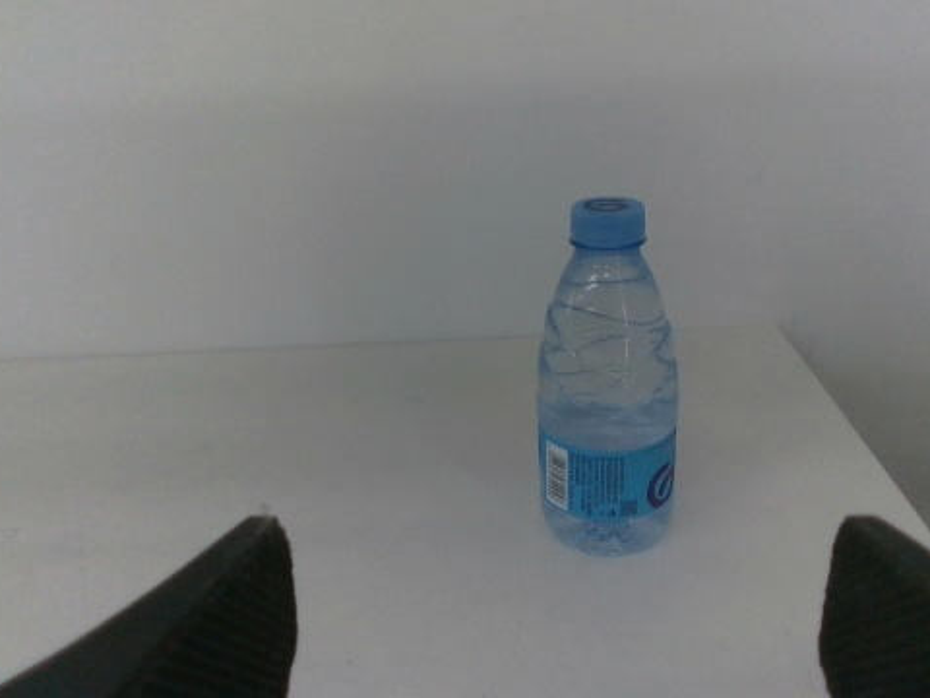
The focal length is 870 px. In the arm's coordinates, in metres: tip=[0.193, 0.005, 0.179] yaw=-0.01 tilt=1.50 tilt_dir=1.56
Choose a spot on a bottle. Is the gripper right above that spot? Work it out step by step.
Bottle: at (605, 404)
Where the gripper would land: below the image
Error right in the image ≈ 0.032 m
Error up in the image ≈ 0.251 m
Image right, in the arm's axes = (cos(yaw), sin(yaw)) = (cos(-0.01), sin(-0.01)) = (1.000, -0.010)
Image up, in the arm's axes = (-sin(yaw), cos(yaw)) = (0.010, 1.000)
Move = error right × image right + error up × image up = 0.032 × (1.000, -0.010) + 0.251 × (0.010, 1.000) = (0.035, 0.251) m
New position = tip + move = (0.193, 0.005) + (0.035, 0.251) = (0.228, 0.256) m
Distance to move = √(0.035² + 0.251²) = 0.253 m
Lined up (within 0.02 m)? 0.253 ≥ 0.02, so no
